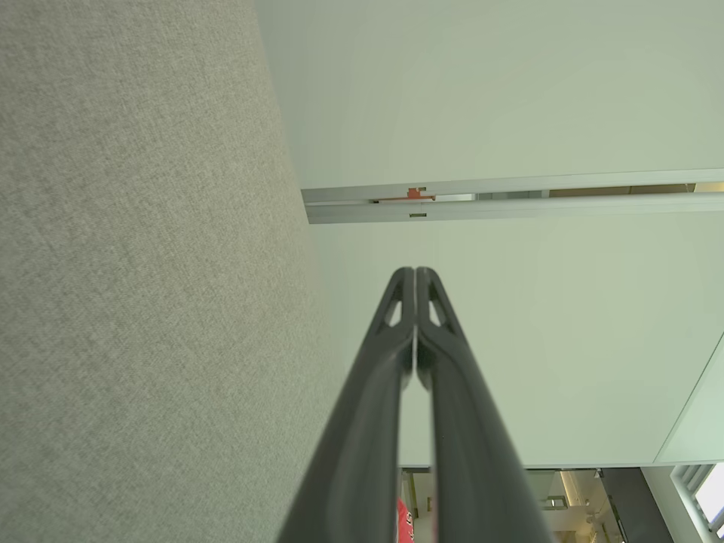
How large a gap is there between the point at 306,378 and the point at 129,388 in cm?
23.7

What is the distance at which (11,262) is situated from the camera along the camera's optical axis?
139 mm

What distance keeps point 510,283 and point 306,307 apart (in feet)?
1.80

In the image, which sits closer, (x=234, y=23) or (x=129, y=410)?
(x=129, y=410)

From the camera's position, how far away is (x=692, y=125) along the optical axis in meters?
0.56

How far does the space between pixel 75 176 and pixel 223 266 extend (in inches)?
4.35

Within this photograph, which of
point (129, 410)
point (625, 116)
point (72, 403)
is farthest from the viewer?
point (625, 116)

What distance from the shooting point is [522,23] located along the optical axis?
529 millimetres

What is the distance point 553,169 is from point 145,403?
27.50 inches

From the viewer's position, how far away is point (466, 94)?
603 mm

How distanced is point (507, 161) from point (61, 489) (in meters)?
0.70

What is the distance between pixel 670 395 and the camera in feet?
3.01

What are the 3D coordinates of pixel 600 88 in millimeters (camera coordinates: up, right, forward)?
(307, 400, 555)

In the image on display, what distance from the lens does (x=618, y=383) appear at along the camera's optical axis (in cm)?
91.8

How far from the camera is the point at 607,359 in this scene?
0.88 metres

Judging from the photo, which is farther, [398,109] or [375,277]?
[375,277]

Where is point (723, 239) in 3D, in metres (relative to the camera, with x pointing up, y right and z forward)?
(0.065, 0.745, 0.655)

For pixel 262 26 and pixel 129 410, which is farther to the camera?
pixel 262 26

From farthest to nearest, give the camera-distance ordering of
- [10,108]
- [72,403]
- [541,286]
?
[541,286]
[72,403]
[10,108]

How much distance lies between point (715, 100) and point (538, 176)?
1.013 feet

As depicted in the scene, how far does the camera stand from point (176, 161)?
218 mm

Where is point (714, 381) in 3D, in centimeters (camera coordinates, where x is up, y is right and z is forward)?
(-30.1, 95.1, 87.0)

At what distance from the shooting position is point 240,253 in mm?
282
